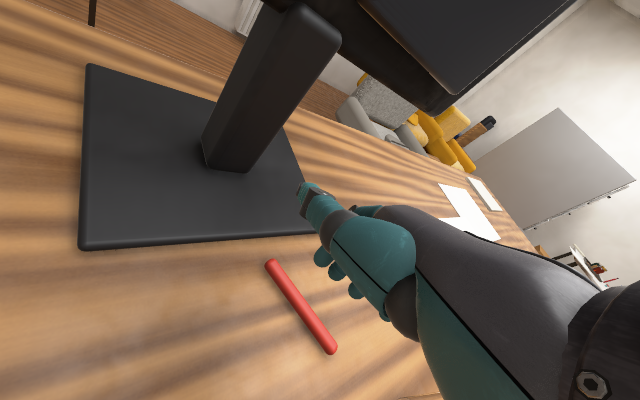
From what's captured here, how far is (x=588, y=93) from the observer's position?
3535 mm

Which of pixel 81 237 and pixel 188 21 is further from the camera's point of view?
pixel 188 21

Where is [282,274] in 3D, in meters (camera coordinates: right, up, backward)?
(-0.044, -0.087, -0.291)

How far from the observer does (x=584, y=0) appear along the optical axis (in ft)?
11.659

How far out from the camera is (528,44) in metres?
3.939

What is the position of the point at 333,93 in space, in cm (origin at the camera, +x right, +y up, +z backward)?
(16.9, 133.3, -310.9)

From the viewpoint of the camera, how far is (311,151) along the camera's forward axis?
51.6 cm

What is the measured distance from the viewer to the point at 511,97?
4166 mm

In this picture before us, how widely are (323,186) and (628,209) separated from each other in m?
4.882

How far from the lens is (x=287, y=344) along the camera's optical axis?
264 mm

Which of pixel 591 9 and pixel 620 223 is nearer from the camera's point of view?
pixel 620 223

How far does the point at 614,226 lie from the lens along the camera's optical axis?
130.64 inches

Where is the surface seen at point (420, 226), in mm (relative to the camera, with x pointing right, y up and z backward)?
(37, -10, -92)

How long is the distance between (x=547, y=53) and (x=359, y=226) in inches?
222.16

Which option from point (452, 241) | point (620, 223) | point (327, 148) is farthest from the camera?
point (620, 223)

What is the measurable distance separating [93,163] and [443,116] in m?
3.239

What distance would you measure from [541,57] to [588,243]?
9.517 feet

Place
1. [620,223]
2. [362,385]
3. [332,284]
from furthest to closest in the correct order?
[620,223] → [332,284] → [362,385]

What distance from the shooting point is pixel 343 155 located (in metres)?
0.599

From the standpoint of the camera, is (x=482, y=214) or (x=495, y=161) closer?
(x=482, y=214)

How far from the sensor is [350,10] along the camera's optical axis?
212 millimetres

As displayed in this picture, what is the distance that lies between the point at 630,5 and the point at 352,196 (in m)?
5.375

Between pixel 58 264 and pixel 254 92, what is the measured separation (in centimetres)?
21.0
